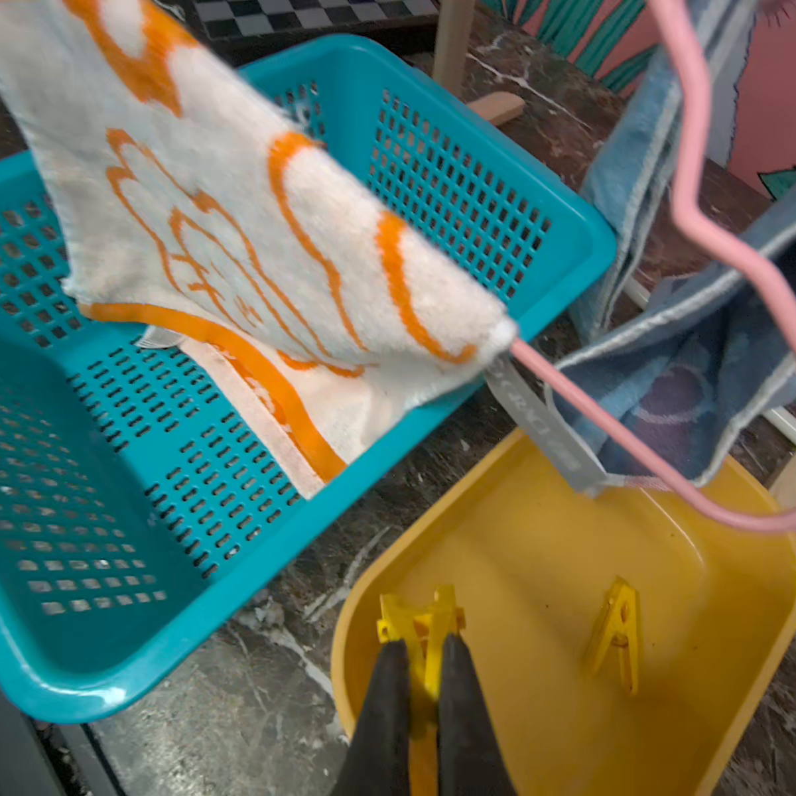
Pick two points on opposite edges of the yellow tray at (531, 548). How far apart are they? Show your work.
True size ≈ 18.7 cm
Opposite edges: (377, 560), (757, 703)
Apparent size = √((757 − 377)² + (703 − 560)²) = 406 px
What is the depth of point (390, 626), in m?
0.111
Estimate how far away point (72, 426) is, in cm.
27.8
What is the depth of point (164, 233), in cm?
24.6
